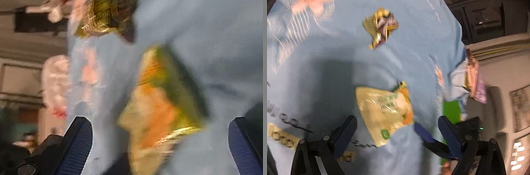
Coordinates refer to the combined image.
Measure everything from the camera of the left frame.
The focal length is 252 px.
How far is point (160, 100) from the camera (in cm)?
15.9
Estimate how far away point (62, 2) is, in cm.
69.0
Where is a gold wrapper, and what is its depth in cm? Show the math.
Pixel: (108, 10)
Edge pixels: (84, 5), (135, 9)
Span in the image = √((135 - 84)² + (9 - 5)²) = 51 px
True span ≈ 5.5 cm
Depth = focal length × true span / span in the image = 252 × 5.5 / 51 = 27.2 cm
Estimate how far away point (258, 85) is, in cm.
11.5
